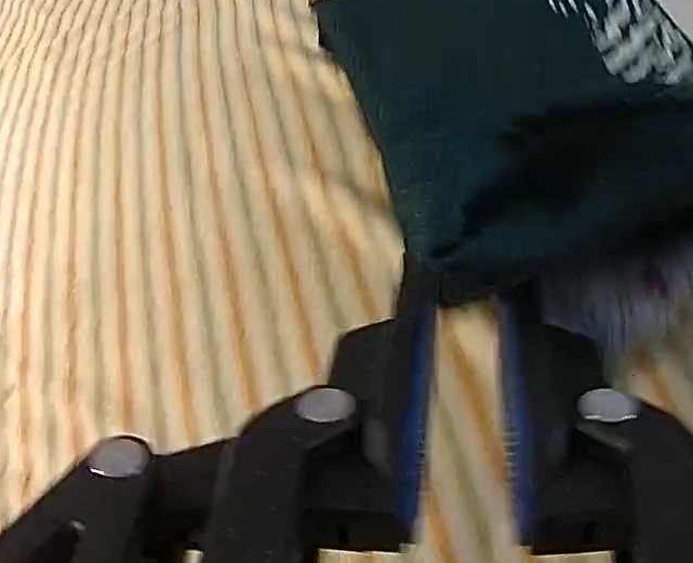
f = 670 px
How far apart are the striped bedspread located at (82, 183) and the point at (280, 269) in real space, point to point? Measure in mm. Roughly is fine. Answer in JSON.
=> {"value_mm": 90}
